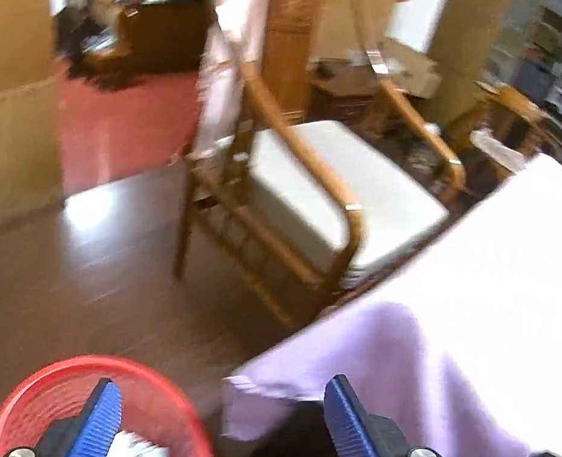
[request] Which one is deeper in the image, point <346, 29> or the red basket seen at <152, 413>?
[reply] point <346, 29>
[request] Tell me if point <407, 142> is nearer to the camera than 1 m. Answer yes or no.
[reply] No.
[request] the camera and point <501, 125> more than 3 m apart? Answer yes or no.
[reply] No.
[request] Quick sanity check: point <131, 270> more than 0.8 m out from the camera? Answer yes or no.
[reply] Yes.
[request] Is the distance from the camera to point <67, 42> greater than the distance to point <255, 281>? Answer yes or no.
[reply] Yes.
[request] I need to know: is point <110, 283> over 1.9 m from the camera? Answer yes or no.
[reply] No.
